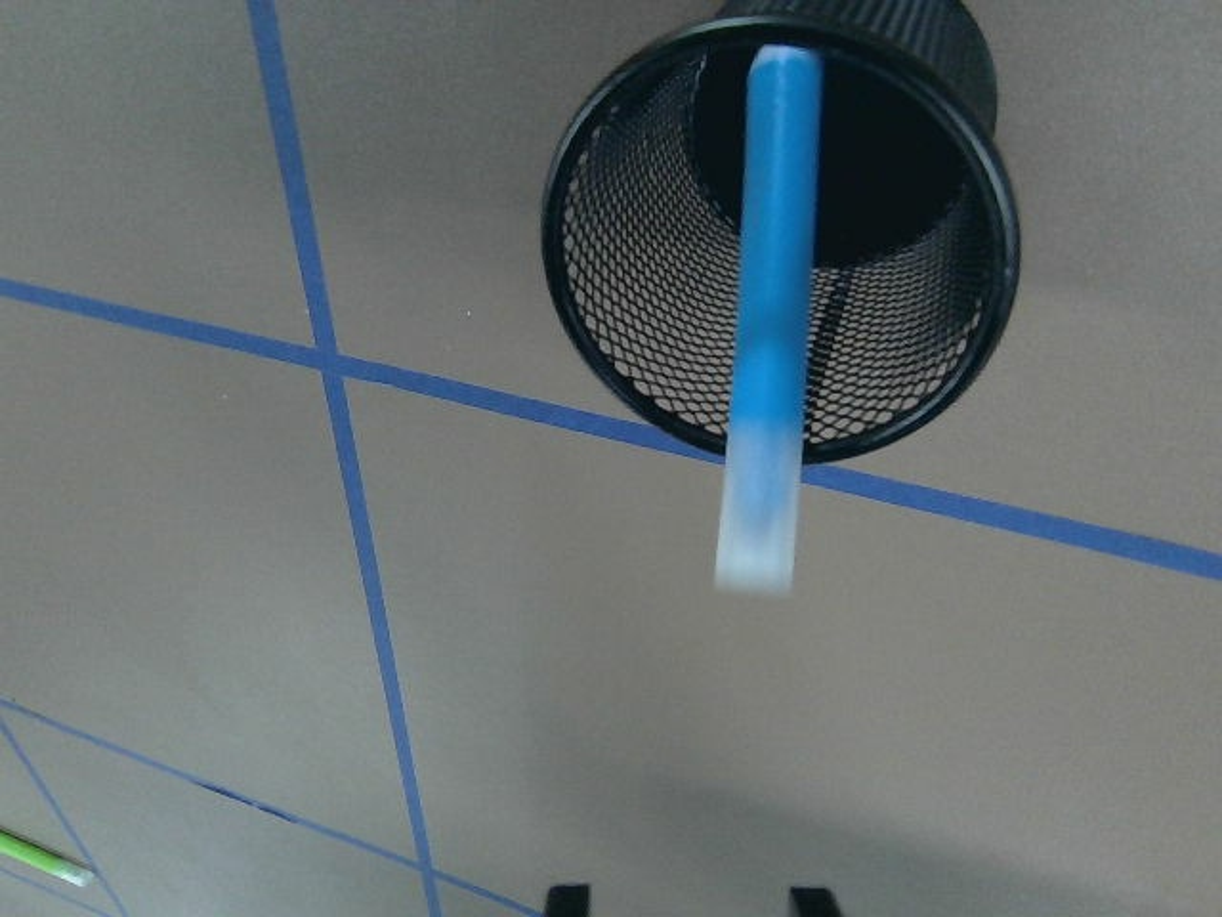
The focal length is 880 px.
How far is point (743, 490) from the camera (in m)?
0.173
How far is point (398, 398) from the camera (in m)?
0.356
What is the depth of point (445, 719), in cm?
48.5
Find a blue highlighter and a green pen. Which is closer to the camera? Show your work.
Blue highlighter: pixel (757, 539), depth: about 17.2 cm
Green pen: pixel (20, 849), depth: about 90.3 cm
Comparison: 17.2 < 90.3
Closer to the camera: blue highlighter
